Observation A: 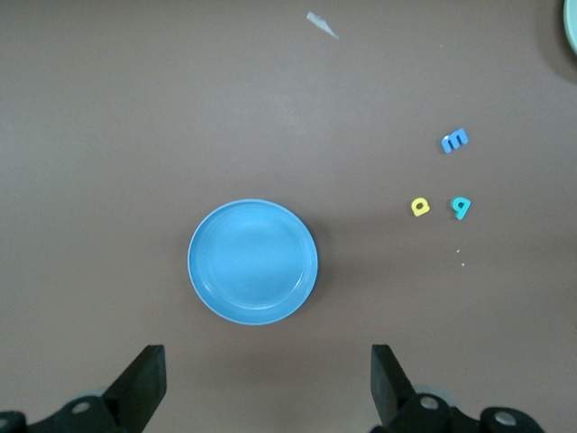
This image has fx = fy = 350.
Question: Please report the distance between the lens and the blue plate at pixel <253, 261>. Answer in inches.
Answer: about 21.5 in

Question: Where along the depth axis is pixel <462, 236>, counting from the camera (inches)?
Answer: about 21.3 in

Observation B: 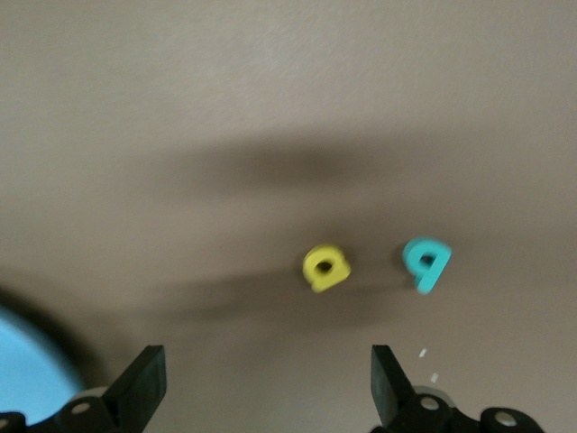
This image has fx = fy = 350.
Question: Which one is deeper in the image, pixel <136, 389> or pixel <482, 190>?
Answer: pixel <482, 190>

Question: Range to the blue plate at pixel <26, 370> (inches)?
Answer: about 9.0 in

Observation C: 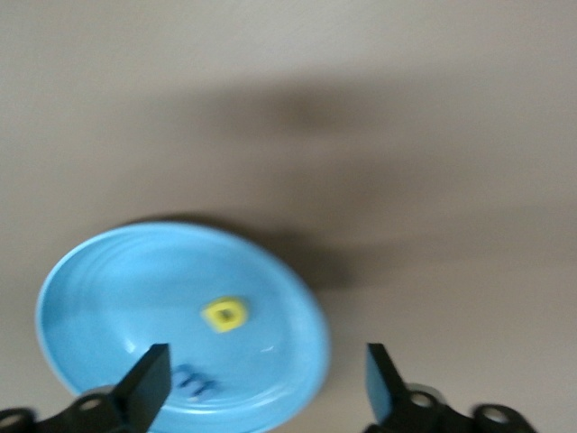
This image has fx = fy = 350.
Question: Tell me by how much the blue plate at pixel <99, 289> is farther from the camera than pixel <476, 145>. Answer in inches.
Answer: about 1.5 in

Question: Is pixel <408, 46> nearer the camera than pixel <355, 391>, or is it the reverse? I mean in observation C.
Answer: pixel <408, 46>

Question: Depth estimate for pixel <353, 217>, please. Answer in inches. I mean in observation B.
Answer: about 8.3 in

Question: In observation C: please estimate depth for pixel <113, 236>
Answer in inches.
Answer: about 8.2 in

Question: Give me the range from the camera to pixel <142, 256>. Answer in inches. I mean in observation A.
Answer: about 21.8 in

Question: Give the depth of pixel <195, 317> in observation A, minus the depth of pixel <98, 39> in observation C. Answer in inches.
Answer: 15.3 in

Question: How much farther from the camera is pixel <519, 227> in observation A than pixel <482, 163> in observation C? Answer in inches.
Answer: 13.1 in

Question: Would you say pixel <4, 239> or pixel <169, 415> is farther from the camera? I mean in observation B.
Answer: pixel <169, 415>

